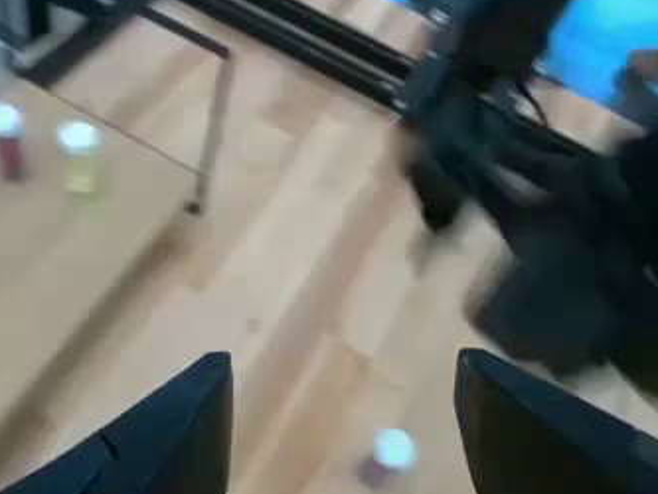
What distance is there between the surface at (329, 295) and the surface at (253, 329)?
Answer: Straight-line distance, the surface at (329, 295) to the surface at (253, 329): 77 mm.
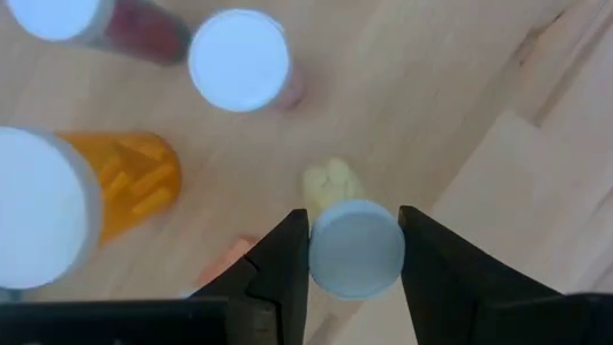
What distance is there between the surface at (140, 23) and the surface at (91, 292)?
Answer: Straight-line distance, the surface at (140, 23) to the surface at (91, 292): 128 mm.
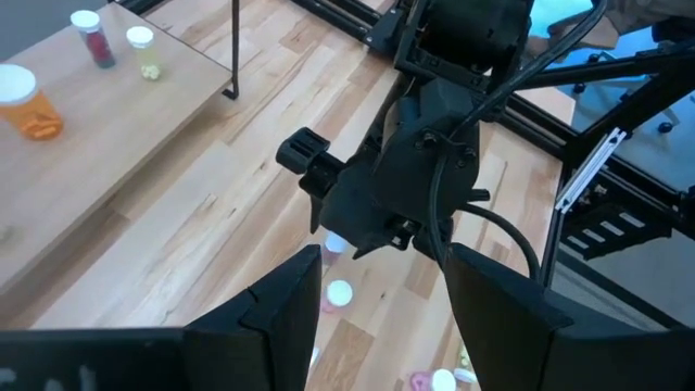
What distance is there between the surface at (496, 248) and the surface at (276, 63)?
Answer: Straight-line distance, the surface at (496, 248) to the surface at (276, 63): 446 mm.
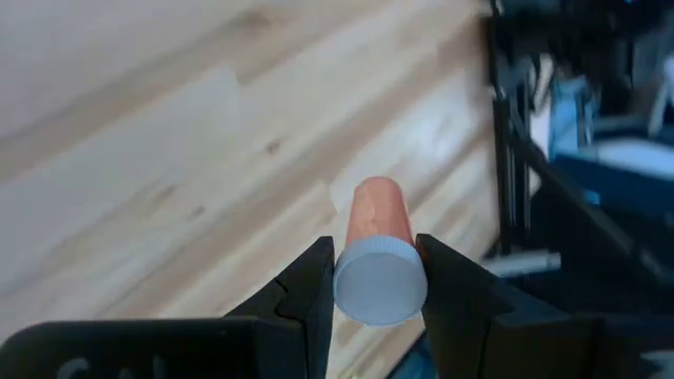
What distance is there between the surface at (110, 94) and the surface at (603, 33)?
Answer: Straight-line distance, the surface at (110, 94) to the surface at (603, 33): 434 mm.
